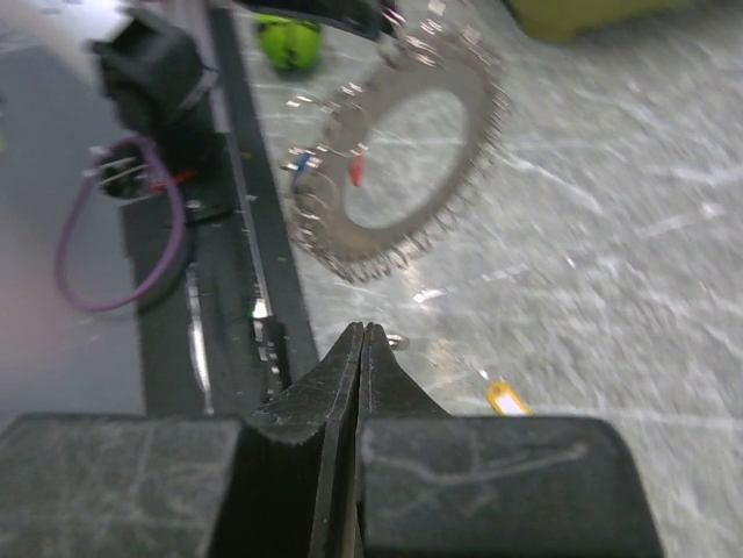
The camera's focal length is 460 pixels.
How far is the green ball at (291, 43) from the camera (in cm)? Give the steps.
True size ≈ 7.0 cm
Endpoints: (259, 43), (320, 43)
Size in pixels = 320 − 259 = 61 px
Depth = focal length × true size / size in pixels = 460 × 7.0 / 61 = 52.8 cm
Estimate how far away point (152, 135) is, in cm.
43.7
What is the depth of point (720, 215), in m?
0.455
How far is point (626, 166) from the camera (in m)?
0.486
